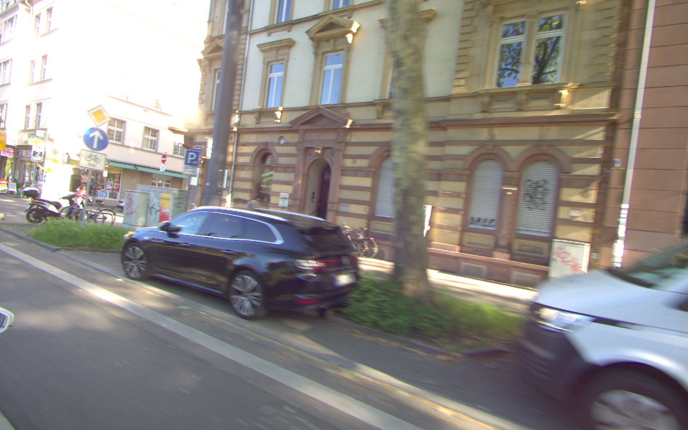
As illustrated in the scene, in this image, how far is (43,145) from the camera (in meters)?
25.0

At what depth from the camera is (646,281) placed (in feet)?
8.85

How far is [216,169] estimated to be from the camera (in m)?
9.20

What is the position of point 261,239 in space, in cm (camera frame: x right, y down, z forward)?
(-121, 21, 507)

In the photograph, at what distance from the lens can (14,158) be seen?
27657 mm

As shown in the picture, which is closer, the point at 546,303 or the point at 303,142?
the point at 546,303

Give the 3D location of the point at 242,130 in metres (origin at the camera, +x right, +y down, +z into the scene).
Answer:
(-4.90, -4.28, 16.79)

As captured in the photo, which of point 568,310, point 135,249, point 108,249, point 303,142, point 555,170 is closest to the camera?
point 568,310

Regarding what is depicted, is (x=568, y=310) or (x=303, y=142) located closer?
(x=568, y=310)

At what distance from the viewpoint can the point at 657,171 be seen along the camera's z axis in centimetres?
882

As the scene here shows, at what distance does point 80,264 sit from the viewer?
7.07 metres

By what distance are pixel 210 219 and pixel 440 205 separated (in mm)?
8074

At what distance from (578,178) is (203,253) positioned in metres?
9.68

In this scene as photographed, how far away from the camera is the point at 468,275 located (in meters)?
11.0

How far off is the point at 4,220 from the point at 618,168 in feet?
64.1

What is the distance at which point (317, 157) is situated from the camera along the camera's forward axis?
14597mm

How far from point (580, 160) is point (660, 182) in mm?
1785

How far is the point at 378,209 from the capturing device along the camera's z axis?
13407mm

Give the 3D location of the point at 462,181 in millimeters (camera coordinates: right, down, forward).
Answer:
(3745, -1320, 11317)

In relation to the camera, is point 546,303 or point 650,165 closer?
point 546,303

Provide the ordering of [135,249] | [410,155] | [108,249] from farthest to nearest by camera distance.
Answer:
[108,249] → [135,249] → [410,155]

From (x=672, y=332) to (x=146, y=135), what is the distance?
3529cm

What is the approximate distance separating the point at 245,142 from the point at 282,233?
13.4 metres
